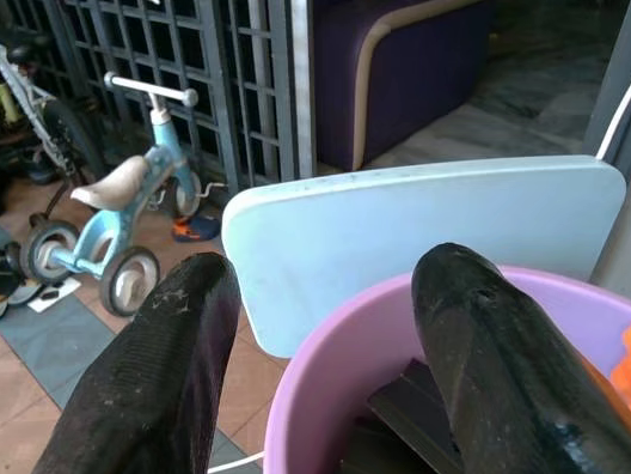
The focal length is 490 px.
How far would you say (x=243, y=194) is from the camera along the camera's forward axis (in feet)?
1.388

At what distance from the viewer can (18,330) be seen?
3.542 feet

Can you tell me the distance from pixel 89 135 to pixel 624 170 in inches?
46.77

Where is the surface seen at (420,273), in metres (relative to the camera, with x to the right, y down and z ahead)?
(0.022, 0.008, 0.100)

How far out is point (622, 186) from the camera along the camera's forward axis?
0.441 meters

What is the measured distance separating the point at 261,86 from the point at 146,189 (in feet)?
1.263

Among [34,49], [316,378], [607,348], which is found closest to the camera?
[316,378]

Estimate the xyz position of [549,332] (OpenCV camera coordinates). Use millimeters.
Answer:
(33, 13, 69)

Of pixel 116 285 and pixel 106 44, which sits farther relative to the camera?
pixel 106 44

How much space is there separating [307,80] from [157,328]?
3.798ft

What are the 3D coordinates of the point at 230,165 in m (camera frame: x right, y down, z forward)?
(-0.233, -0.191, 1.298)

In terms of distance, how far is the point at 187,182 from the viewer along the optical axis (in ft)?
4.314

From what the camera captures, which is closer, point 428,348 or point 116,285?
point 428,348

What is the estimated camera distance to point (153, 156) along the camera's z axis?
1219 millimetres

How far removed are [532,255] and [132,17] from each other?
4.137 feet

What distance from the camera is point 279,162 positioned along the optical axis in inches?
49.53

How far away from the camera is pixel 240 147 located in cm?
128.7

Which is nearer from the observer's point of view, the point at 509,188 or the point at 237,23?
the point at 509,188

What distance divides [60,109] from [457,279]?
4.689 feet

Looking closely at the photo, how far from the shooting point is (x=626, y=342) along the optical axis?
1.185 ft

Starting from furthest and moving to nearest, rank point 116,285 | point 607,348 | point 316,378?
point 116,285, point 607,348, point 316,378

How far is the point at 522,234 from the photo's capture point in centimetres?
45.4

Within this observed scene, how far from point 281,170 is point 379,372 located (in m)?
0.900
